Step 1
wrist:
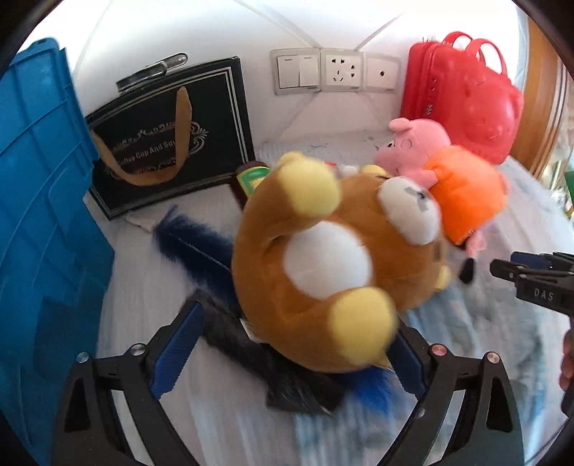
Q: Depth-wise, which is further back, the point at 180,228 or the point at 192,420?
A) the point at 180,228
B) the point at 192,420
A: A) the point at 180,228
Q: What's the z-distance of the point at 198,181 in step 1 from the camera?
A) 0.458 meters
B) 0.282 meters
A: B) 0.282 meters
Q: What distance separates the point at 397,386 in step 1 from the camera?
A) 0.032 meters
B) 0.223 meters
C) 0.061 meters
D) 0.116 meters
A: D) 0.116 meters
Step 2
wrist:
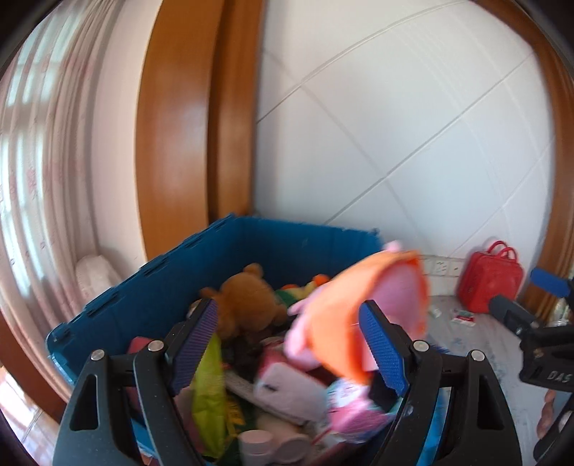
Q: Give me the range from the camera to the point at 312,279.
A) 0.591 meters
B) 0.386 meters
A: A) 0.591 meters
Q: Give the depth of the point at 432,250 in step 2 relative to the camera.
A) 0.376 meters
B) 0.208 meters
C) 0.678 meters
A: C) 0.678 meters
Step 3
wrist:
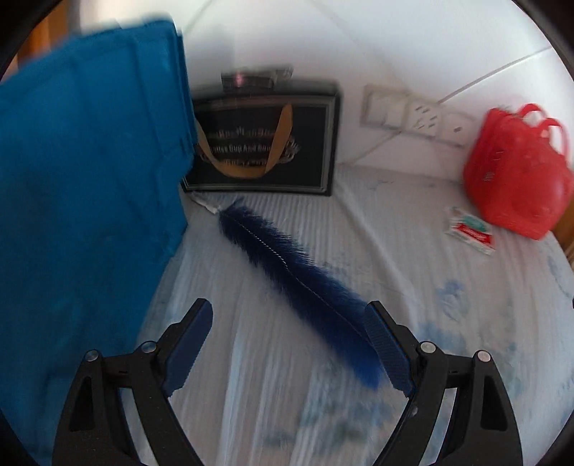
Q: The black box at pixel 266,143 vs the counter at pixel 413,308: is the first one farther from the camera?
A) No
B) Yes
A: B) Yes
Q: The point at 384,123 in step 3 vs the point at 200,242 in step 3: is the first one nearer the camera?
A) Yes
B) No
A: B) No
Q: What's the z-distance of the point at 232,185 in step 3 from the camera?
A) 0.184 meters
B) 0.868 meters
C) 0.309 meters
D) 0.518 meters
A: C) 0.309 meters
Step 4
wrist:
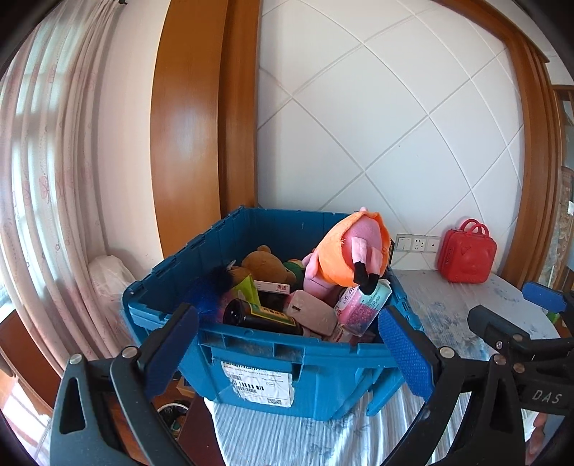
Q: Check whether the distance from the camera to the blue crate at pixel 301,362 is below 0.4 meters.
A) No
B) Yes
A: B) Yes
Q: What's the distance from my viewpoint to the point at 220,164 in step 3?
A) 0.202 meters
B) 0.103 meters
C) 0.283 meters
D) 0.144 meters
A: C) 0.283 meters
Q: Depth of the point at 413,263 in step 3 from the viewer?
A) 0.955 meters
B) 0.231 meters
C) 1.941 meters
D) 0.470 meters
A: B) 0.231 meters
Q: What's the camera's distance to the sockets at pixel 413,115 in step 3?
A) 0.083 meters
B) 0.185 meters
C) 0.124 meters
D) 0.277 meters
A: D) 0.277 meters
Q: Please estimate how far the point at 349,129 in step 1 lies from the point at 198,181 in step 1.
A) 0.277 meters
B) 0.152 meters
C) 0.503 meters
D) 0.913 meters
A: A) 0.277 meters
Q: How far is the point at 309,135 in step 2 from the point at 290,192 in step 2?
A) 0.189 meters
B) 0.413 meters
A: A) 0.189 meters
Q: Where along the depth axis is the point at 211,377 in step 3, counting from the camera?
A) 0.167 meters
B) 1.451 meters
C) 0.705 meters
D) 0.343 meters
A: A) 0.167 meters
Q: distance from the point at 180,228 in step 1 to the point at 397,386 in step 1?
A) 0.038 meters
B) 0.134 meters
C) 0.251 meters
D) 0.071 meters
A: C) 0.251 meters
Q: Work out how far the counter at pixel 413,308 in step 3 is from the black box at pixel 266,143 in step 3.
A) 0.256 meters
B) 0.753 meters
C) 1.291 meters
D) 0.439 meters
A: A) 0.256 meters
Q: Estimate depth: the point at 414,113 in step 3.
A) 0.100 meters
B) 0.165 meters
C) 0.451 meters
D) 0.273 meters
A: D) 0.273 meters
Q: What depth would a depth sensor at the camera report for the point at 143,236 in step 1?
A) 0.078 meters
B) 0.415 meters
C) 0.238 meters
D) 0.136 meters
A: C) 0.238 meters
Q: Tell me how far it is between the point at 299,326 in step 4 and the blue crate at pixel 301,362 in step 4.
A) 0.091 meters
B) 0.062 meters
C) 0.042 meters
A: A) 0.091 meters
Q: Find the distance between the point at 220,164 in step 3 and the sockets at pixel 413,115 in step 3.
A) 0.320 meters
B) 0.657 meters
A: A) 0.320 meters
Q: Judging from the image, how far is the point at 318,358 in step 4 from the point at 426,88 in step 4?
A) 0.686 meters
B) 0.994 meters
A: B) 0.994 meters
